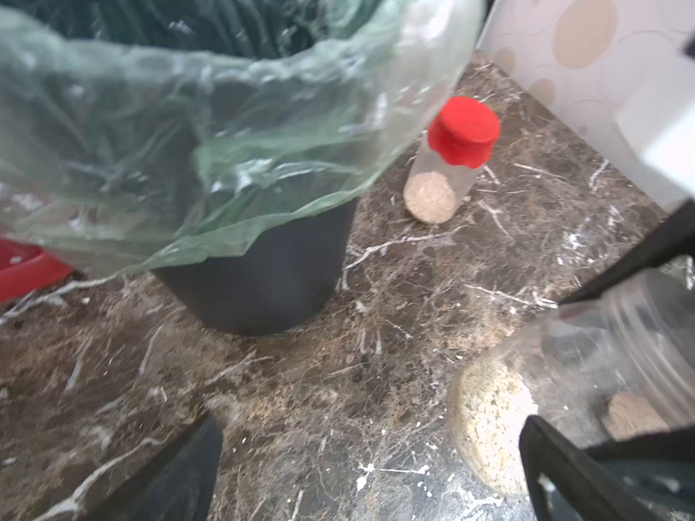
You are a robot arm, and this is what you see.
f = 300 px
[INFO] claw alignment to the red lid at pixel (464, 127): Right: 4 in, then up: 3 in.
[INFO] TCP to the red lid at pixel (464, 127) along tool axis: 10 in.
